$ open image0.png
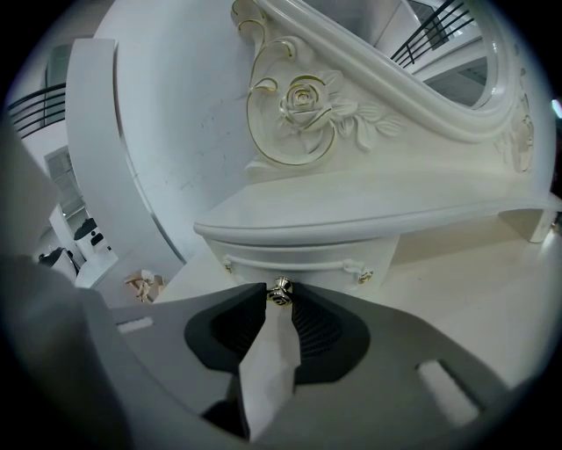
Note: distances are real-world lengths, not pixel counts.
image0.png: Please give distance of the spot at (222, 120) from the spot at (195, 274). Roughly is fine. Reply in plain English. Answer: Just about 30 cm.
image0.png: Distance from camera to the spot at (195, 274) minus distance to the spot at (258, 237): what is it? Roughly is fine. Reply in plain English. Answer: Depth difference is 11 cm.
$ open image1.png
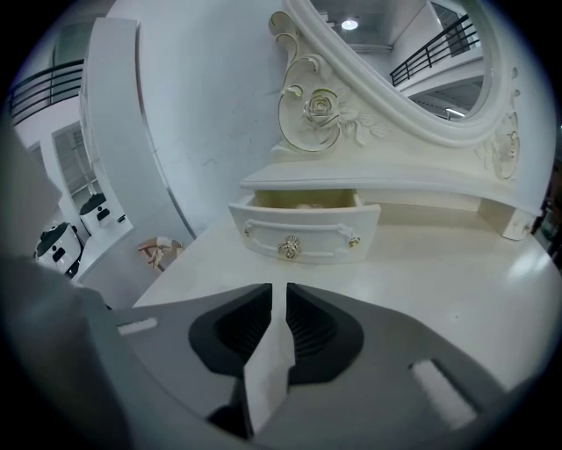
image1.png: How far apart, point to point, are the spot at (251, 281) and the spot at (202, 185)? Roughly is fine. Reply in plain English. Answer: That's roughly 48 cm.
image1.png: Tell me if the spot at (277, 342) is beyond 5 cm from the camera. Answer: yes
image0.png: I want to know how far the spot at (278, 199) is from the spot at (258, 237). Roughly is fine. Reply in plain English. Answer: About 5 cm apart.
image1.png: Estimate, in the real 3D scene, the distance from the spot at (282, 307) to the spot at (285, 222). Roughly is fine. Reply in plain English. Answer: Looks like 9 cm.
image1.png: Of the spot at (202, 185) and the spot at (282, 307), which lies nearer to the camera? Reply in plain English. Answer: The spot at (282, 307), it seems.
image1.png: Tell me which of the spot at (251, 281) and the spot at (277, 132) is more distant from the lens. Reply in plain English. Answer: It's the spot at (277, 132).
